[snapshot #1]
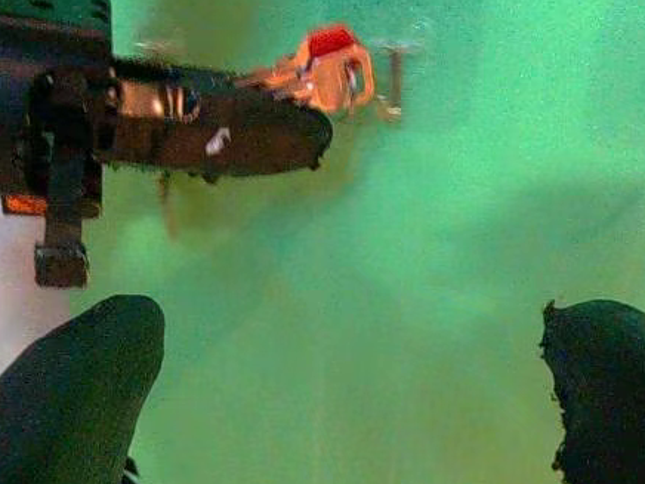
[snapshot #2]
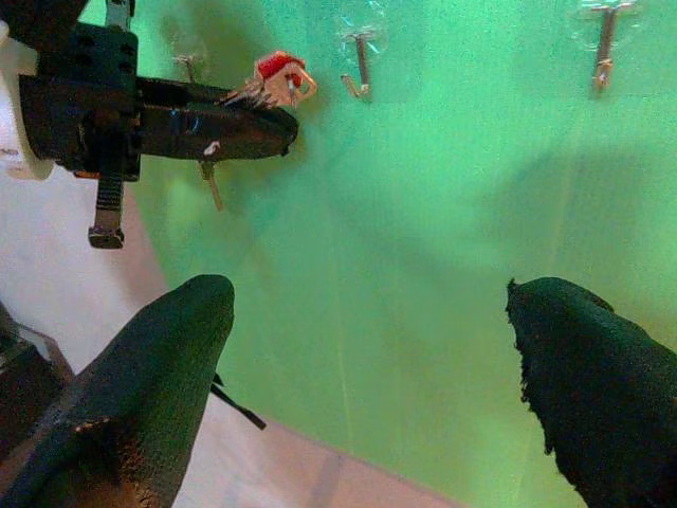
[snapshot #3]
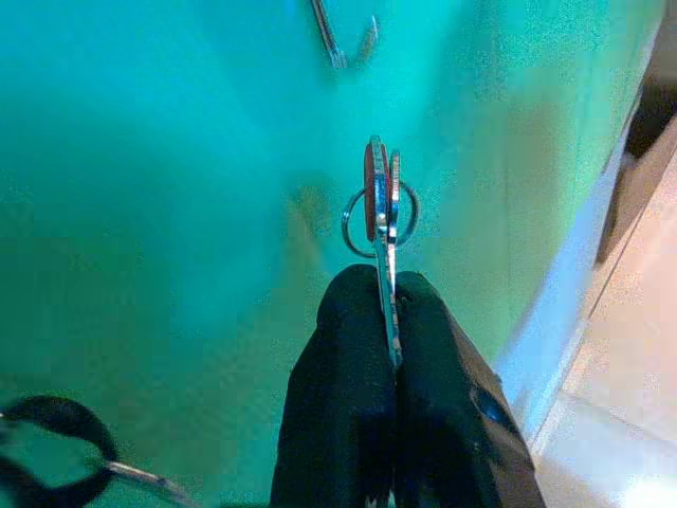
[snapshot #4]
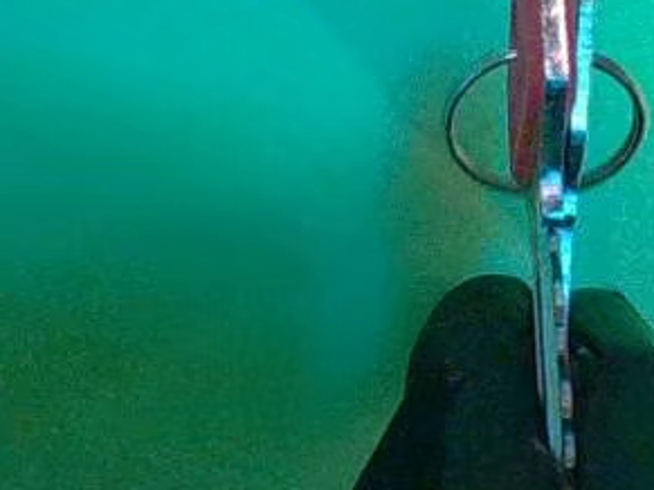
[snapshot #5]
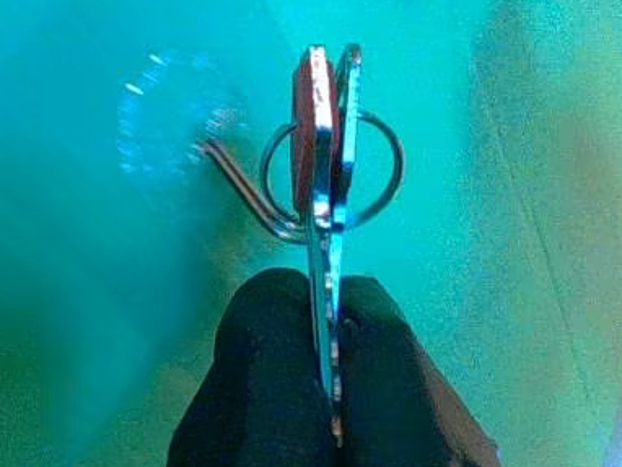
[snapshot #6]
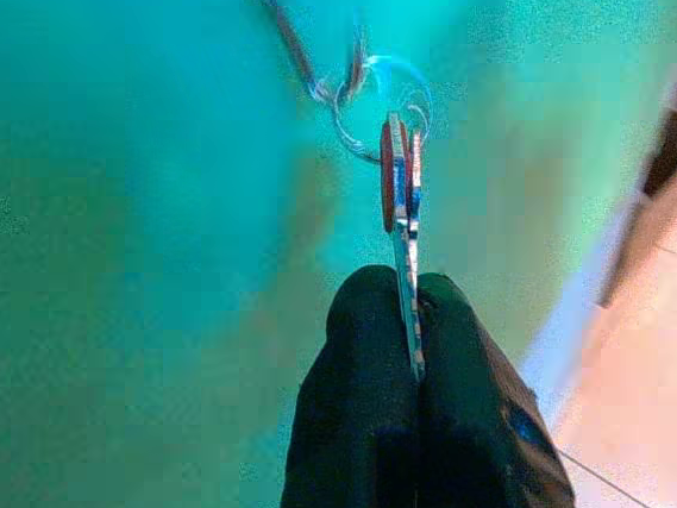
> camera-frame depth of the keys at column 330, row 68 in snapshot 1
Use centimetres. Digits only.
17.3
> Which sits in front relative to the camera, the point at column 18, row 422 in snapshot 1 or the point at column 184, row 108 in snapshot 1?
point at column 18, row 422 in snapshot 1
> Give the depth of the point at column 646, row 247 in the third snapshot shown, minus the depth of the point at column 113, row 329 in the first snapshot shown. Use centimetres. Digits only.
84.8
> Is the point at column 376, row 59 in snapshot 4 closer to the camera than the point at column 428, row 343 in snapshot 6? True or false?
false
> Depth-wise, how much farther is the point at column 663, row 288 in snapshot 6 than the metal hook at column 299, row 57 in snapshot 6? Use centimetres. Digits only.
76.7
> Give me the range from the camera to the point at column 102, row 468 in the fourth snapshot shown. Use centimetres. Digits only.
8.9
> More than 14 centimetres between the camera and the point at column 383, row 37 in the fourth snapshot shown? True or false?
false
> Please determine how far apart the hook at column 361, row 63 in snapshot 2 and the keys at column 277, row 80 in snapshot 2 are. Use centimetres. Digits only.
3.6
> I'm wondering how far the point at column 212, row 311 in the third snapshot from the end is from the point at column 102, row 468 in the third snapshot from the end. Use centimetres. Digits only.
1.8
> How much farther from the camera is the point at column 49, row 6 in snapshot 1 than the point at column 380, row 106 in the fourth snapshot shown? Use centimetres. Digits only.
4.7
